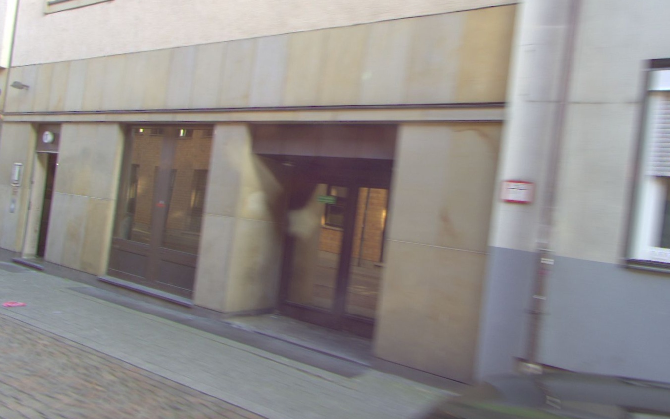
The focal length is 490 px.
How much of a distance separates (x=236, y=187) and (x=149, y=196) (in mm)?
2530

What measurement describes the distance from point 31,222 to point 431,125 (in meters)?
9.05

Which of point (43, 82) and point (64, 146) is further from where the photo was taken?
point (43, 82)

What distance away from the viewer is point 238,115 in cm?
698

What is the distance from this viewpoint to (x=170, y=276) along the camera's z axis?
7.71m

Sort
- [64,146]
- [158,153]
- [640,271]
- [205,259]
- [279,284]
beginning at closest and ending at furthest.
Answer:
[640,271] → [205,259] → [279,284] → [158,153] → [64,146]

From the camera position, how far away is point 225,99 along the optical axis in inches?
281

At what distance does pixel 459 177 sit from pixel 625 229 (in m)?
1.61

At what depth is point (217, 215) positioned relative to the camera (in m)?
7.09

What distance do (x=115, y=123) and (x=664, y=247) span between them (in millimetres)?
8241

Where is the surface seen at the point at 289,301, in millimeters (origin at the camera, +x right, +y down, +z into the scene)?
(-691, 1360, 7514)

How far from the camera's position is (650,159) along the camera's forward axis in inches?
163

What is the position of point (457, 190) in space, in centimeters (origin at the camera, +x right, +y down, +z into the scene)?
(129, -19, 508)

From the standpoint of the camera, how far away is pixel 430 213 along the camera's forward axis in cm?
522

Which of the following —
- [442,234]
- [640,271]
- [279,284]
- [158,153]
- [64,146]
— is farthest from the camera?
[64,146]

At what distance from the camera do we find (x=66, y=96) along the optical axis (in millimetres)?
9643

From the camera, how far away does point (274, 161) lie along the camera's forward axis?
744 centimetres

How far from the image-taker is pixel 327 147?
622 centimetres

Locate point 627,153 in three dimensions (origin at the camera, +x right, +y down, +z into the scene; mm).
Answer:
(2582, -479, 4228)

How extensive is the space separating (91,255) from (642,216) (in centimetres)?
830

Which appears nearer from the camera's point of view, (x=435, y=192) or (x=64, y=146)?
(x=435, y=192)

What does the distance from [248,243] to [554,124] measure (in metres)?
4.36

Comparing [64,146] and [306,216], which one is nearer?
[306,216]
